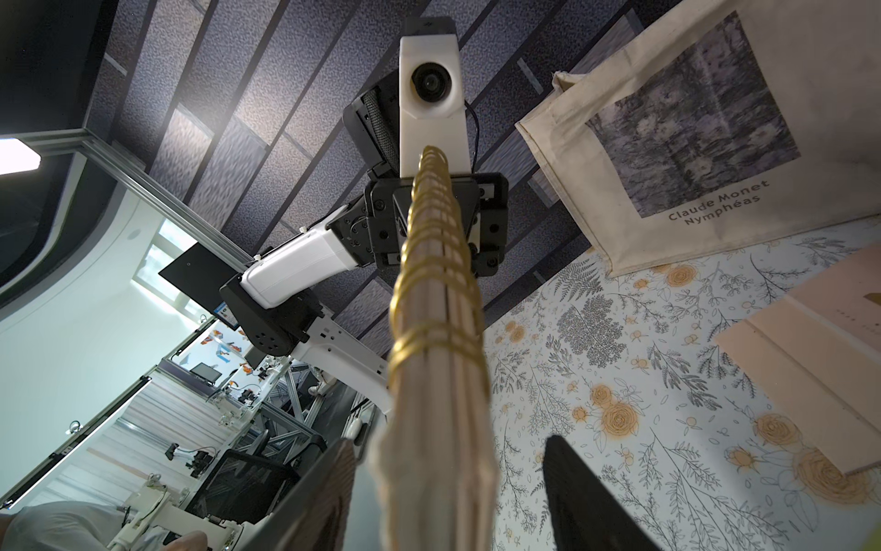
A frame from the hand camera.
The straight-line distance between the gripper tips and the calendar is 6.2 cm.
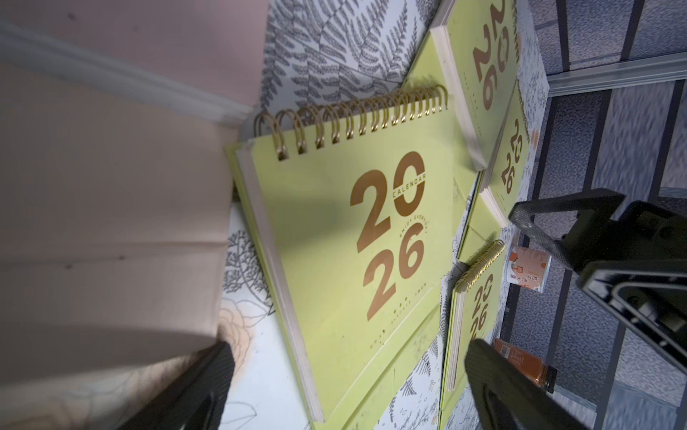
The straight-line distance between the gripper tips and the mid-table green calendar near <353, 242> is 4.6 cm.
